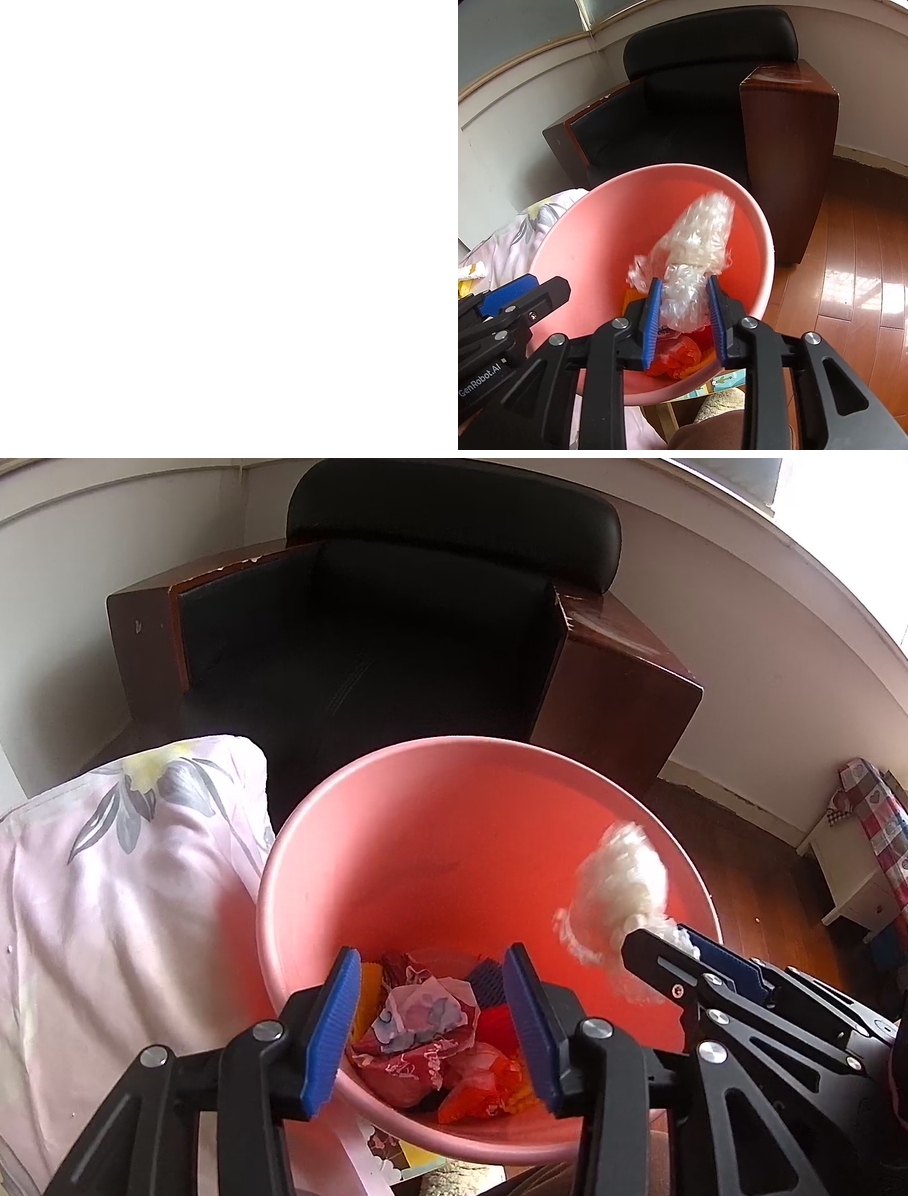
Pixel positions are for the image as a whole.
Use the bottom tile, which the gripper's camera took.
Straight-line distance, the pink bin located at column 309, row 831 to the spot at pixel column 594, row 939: 14.3 centimeters.
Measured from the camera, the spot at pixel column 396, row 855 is 27.3 centimeters away.
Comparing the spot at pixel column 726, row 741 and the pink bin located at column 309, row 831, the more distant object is the spot at pixel column 726, row 741.
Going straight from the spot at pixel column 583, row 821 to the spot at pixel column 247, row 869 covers 21.2 centimeters.
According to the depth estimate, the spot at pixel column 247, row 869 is 21.2 centimeters from the camera.
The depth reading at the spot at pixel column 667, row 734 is 43.0 centimeters.
